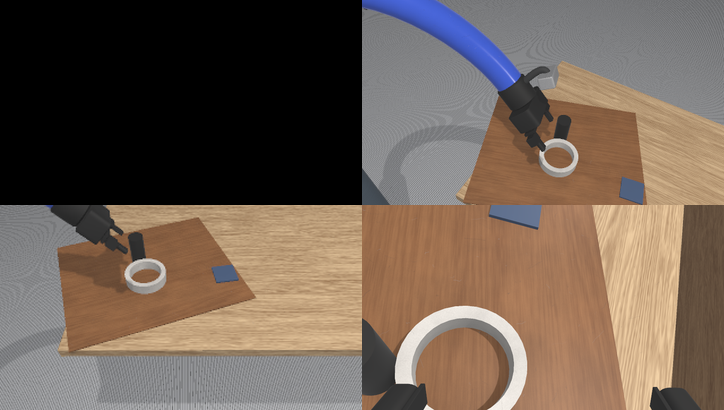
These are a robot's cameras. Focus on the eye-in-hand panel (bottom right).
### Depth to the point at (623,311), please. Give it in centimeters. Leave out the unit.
31.3

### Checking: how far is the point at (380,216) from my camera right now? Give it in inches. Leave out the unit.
10.9

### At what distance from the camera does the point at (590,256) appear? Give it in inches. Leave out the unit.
12.9

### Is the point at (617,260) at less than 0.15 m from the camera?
no

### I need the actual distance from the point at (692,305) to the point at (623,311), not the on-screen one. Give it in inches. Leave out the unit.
24.4

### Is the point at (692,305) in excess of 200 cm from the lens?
no

